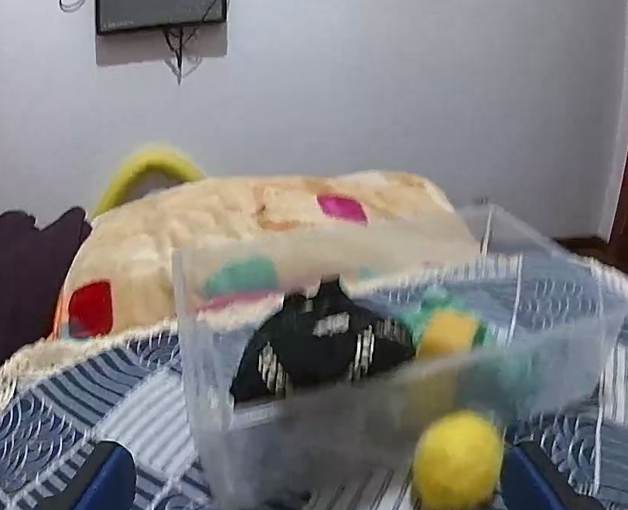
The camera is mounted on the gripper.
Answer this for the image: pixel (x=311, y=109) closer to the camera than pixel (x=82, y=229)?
no

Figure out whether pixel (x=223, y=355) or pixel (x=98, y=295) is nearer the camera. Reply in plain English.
Pixel (x=223, y=355), I think.

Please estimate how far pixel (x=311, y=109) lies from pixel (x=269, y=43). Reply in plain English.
They're about 27 cm apart.

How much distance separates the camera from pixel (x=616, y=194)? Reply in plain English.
Depth: 210 cm.

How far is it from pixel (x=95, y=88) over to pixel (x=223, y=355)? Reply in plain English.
approx 133 cm

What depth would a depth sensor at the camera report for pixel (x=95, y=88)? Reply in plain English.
Its depth is about 133 cm.

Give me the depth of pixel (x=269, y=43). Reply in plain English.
Somewhere near 144 cm.

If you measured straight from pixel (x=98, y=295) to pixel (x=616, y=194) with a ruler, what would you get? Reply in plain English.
Just about 242 cm.

